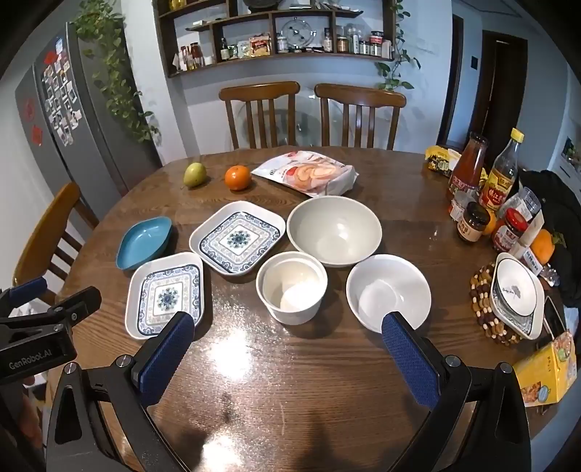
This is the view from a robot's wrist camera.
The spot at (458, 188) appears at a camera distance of 15 inches.
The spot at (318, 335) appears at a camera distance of 11 inches.
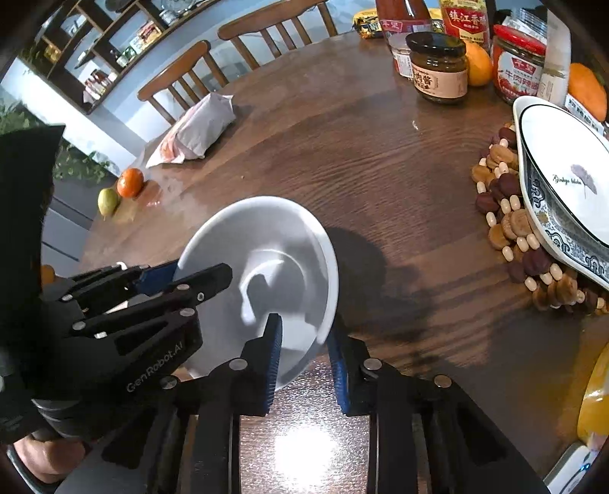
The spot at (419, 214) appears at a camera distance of 6 inches.
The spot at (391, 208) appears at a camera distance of 6 inches.
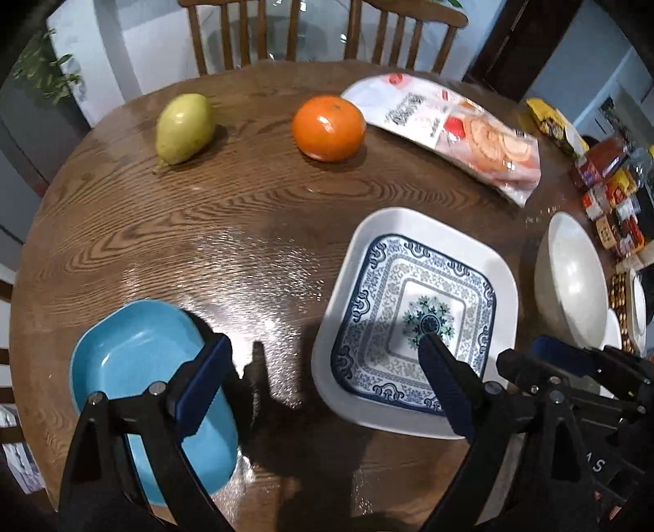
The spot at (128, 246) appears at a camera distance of 6 inches.
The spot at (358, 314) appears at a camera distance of 6 inches.
